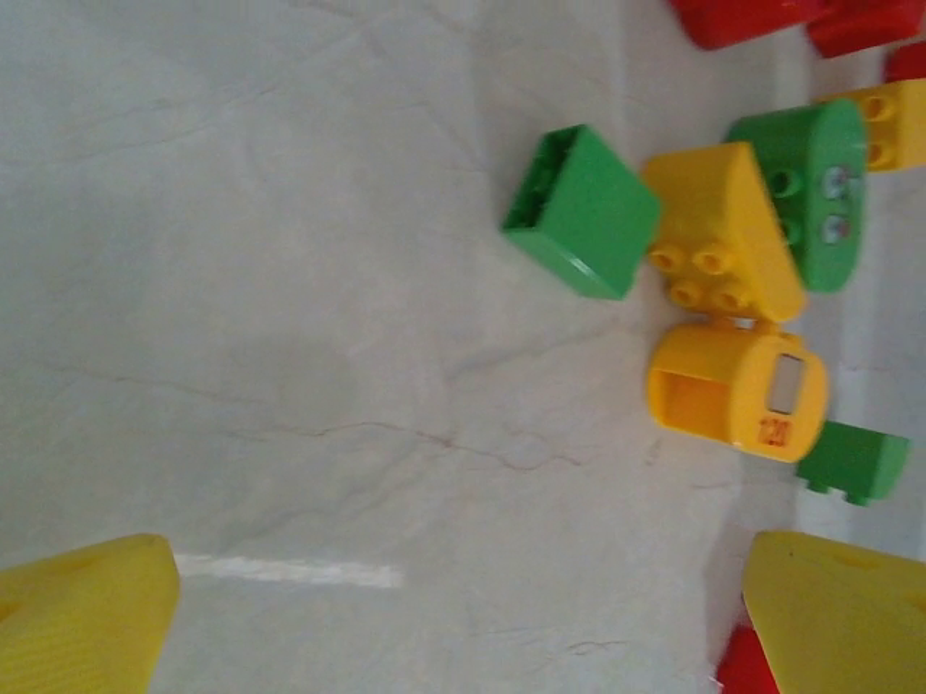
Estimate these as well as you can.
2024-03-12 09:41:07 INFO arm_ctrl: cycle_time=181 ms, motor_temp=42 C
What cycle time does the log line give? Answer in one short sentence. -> The log gives a cycle time of 181 ms.
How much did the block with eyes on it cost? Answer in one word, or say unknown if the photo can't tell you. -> Unknown
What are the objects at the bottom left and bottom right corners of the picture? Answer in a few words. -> The gripper's yellow fingertips
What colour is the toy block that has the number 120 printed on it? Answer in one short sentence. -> The block with 120 on it is yellow-orange.
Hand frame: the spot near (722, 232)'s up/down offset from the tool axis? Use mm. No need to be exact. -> up 32
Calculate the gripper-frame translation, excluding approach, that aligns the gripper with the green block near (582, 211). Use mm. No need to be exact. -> right 32 / up 40
